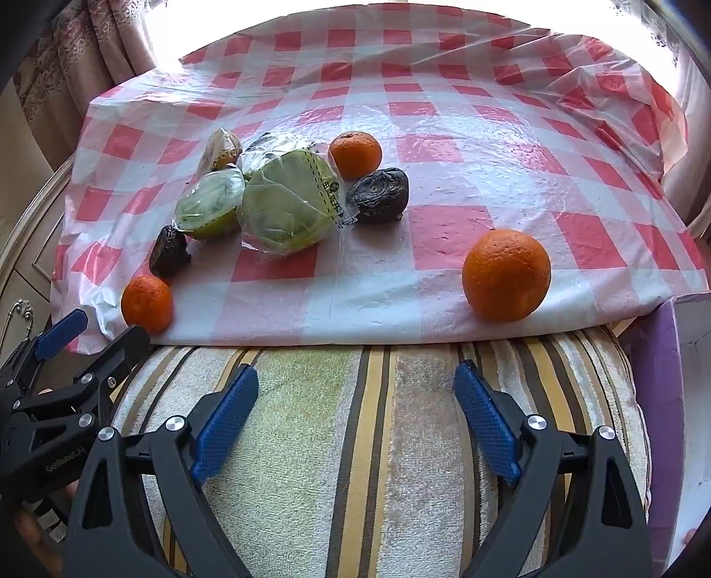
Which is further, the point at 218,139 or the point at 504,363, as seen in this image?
the point at 218,139

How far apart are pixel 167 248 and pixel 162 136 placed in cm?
31.5

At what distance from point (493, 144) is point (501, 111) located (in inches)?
4.75

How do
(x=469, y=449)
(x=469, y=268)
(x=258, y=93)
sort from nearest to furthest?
(x=469, y=449), (x=469, y=268), (x=258, y=93)

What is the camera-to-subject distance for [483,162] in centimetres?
19.7

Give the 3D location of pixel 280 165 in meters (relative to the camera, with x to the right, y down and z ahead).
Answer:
(-0.045, -0.076, 0.144)

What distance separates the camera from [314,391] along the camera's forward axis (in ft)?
0.359

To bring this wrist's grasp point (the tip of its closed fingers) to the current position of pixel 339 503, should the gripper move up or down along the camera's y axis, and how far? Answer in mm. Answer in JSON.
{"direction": "down", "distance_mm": 32}

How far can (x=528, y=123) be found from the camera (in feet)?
0.804

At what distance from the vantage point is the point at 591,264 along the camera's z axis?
133mm

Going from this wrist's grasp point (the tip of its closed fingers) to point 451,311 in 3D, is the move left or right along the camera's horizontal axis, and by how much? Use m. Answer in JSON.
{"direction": "right", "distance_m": 0.046}

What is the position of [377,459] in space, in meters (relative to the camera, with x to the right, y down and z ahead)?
(0.007, 0.057, 0.082)

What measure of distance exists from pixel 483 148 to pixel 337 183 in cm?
16.5

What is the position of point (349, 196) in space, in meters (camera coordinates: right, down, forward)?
(-0.005, -0.061, 0.162)

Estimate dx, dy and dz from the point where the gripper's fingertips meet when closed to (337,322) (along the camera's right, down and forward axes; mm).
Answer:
(-11, -23, 6)

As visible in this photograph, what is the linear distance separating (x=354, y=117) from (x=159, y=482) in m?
0.338

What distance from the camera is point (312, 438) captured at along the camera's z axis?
0.090 meters

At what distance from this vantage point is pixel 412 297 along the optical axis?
0.138m

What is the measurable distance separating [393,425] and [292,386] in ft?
0.155

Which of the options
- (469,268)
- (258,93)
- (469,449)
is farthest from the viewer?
(258,93)

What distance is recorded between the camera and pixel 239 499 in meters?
0.070

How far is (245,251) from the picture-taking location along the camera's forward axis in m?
0.172

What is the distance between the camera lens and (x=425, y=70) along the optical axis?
37.9 centimetres

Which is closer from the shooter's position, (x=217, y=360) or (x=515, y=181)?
(x=217, y=360)

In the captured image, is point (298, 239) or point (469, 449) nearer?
point (469, 449)

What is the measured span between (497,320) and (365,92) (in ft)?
1.237

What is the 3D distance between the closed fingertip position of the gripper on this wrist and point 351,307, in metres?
0.032
